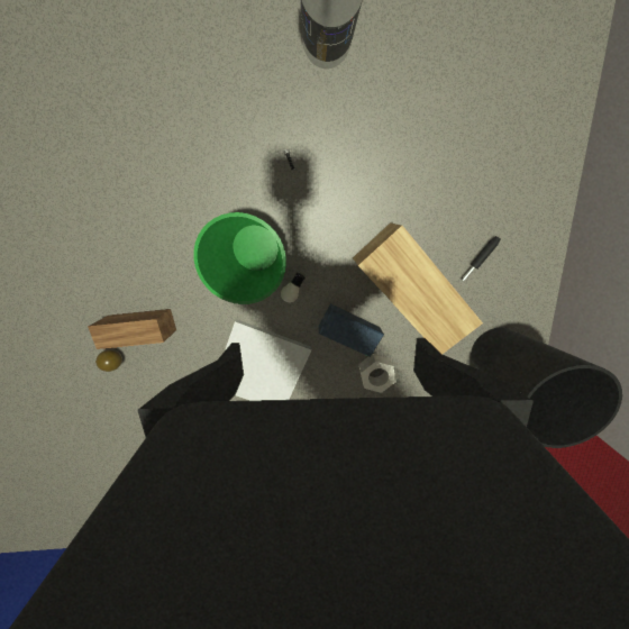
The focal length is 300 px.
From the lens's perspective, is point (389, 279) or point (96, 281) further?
point (96, 281)

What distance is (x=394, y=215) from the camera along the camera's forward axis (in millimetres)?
317

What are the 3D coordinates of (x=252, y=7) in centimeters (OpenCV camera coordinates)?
(-5.3, -26.2, 25.8)

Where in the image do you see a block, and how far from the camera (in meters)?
(351, 330), 0.334 meters

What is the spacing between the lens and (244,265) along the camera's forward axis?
1.080 ft

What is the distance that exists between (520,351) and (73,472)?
0.594m

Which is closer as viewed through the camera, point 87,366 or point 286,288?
point 286,288

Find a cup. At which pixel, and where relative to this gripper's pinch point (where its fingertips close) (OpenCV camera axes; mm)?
(239,258), offset (-88, -84, 160)

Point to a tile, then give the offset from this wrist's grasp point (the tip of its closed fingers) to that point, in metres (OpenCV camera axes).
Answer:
(267, 362), offset (-0.064, 0.034, 0.198)

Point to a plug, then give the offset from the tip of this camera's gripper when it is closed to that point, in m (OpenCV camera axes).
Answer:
[483, 255], offset (0.174, -0.087, 0.157)

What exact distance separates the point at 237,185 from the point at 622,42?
2.312 ft

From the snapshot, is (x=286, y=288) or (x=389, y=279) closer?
(x=389, y=279)

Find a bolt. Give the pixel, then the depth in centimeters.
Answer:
(289,158), 29.4 centimeters

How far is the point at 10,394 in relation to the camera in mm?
386

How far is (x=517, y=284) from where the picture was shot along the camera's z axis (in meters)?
0.345

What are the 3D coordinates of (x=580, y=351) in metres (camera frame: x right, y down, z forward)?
(0.564, 0.077, 0.642)

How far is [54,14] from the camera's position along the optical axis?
25.8 centimetres

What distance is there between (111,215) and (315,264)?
0.713ft

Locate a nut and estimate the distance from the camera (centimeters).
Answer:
[380,380], 37.5 centimeters

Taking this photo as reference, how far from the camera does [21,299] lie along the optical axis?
0.343m

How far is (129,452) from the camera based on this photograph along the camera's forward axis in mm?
420

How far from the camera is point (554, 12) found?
0.859ft

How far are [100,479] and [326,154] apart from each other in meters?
0.527
